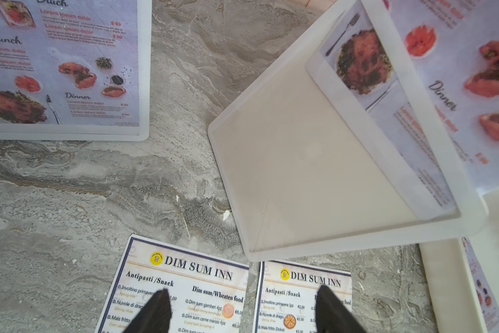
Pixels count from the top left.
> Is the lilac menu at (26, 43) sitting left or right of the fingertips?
Left
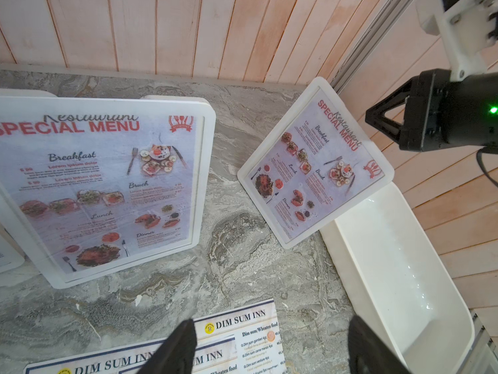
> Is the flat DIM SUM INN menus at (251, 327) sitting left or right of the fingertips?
Left
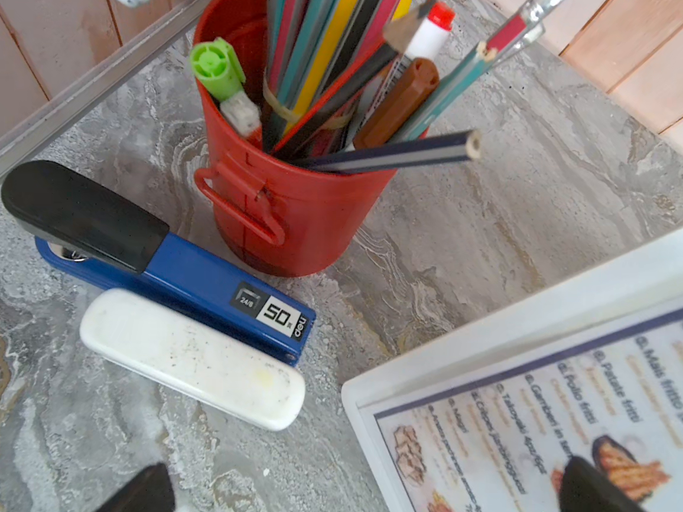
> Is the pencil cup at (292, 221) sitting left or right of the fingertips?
Left
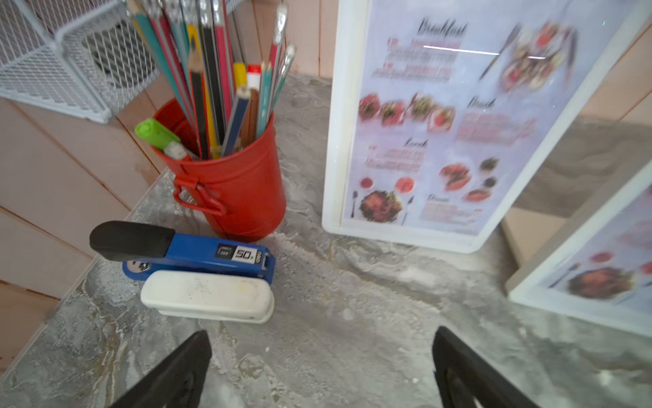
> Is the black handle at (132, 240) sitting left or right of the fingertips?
Left
